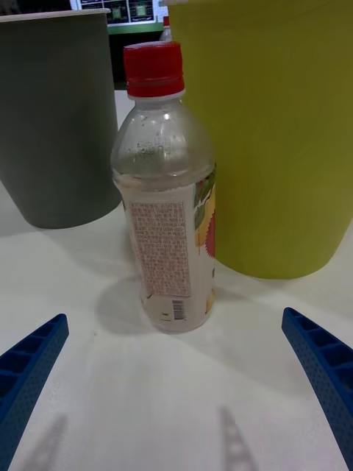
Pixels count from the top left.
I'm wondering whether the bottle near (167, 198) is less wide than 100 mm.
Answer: Yes.
